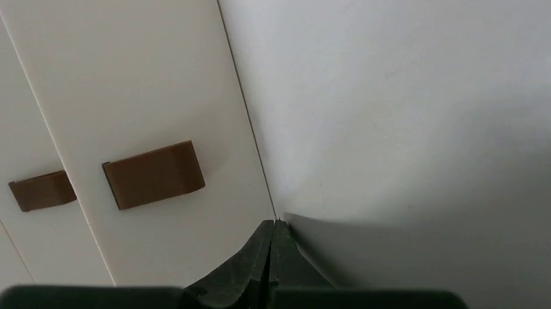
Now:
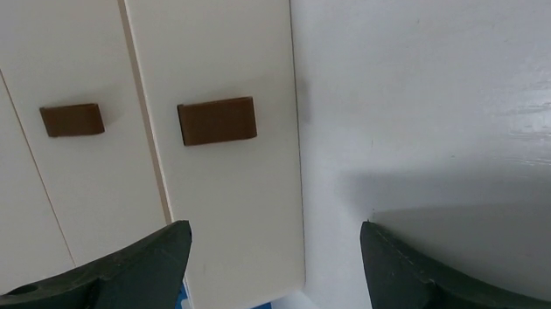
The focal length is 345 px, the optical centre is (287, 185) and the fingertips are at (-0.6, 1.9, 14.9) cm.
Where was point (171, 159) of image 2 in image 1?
[106, 227]
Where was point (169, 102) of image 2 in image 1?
[92, 162]
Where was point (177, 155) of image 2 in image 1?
[110, 222]
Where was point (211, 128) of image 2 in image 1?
[144, 186]
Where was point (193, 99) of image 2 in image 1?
[122, 154]
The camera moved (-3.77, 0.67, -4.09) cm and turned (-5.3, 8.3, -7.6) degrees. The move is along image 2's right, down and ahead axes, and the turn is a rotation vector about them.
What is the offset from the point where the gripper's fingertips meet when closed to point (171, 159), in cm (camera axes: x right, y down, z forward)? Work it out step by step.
In image 1: (106, 227)
Lens distortion: small
Without the rotation = (106, 227) rotated by (5.3, -8.3, 7.6) degrees = (35, 167)
Shift in x = 35 - 171 = -136 px
Pixels from centre = 35 - 287 = -252 px
Depth = (focal length * move right - pixels from centre * move ahead) / shift = (345 * (-3.77) - (-252) * (-4.09)) / (-136) = (-1300.65 - 1030.68) / (-136) = -2331.33 / (-136) = 17.1 cm
Right of the camera = (x - centre x) * depth / focal length = (171 - 287) * 17.1 / 345 = -5.7 cm
Down from the camera = (y - centre y) * depth / focal length = (159 - 185) * 17.1 / 345 = -1.3 cm
From the fingertips = (right, down, depth) - fingertips = (-5.7, -1.3, 17.1) - (-0.6, 1.9, 14.9) = (-5.1, -3.2, 2.2) cm
Is that point where the fingertips would close? no
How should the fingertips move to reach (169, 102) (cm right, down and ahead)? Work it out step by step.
In image 1: (92, 162)
Lens distortion: small
Without the rotation = (92, 162) rotated by (5.3, -8.3, 7.6) degrees = (24, 93)
Shift in x = 24 - 169 = -145 px
Pixels from centre = 24 - 287 = -263 px
Depth = (focal length * move right - pixels from centre * move ahead) / shift = (345 * (-3.77) - (-263) * (-4.09)) / (-145) = (-1300.65 - 1075.67) / (-145) = -2376.32 / (-145) = 16.4 cm
Right of the camera = (x - centre x) * depth / focal length = (169 - 287) * 16.4 / 345 = -5.6 cm
Down from the camera = (y - centre y) * depth / focal length = (102 - 185) * 16.4 / 345 = -3.9 cm
From the fingertips = (right, down, depth) - fingertips = (-5.6, -3.9, 16.4) - (-0.6, 1.9, 14.9) = (-5.0, -5.8, 1.5) cm
Is that point where the fingertips would close? no
